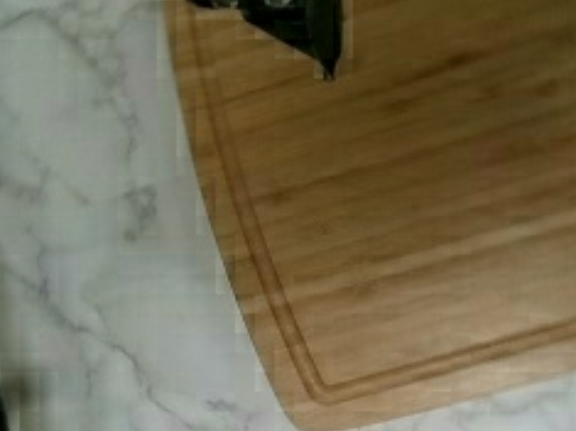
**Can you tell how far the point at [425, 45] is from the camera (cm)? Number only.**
40.3

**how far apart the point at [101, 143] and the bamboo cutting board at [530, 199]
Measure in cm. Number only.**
24.0

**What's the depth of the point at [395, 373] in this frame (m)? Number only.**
0.380

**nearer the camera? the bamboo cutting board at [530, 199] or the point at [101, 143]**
bamboo cutting board at [530, 199]

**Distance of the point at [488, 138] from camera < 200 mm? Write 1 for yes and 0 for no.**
0

